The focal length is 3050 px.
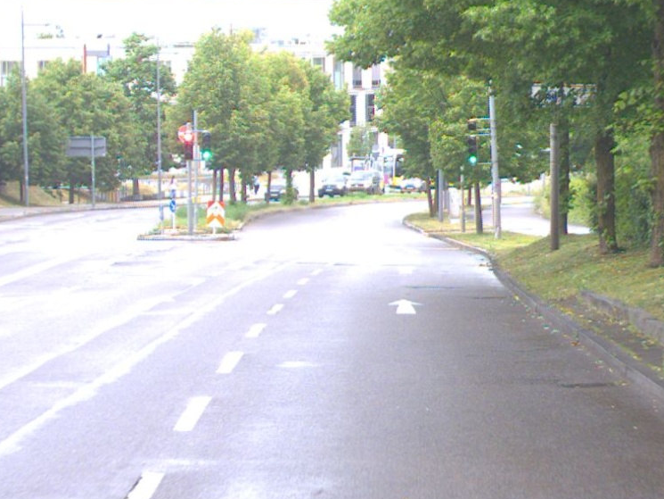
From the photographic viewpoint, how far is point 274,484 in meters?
16.0

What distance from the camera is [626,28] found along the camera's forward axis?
148 feet

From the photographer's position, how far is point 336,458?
17.5m

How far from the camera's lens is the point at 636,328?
29.5m

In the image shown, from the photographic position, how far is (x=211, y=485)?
52.5ft

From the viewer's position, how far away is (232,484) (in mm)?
15961
